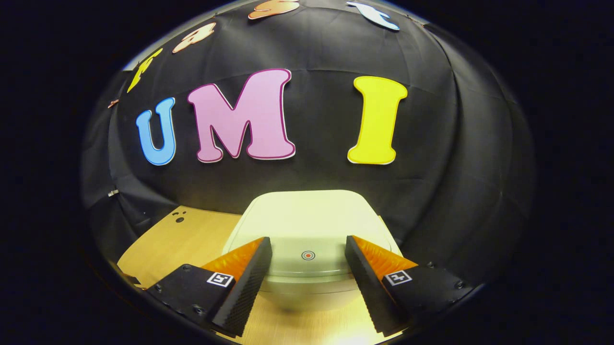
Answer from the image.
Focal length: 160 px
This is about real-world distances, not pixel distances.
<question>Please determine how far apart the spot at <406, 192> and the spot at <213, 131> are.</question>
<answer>727 millimetres</answer>
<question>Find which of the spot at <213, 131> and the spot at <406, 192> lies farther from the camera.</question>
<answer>the spot at <406, 192></answer>
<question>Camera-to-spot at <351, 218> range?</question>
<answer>206 millimetres</answer>
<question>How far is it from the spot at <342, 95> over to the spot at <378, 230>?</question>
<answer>363 millimetres</answer>
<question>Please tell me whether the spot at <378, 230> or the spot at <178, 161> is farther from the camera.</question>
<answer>the spot at <178, 161></answer>
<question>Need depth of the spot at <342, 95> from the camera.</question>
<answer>343 millimetres</answer>
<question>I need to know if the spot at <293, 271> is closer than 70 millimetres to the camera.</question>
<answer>no</answer>
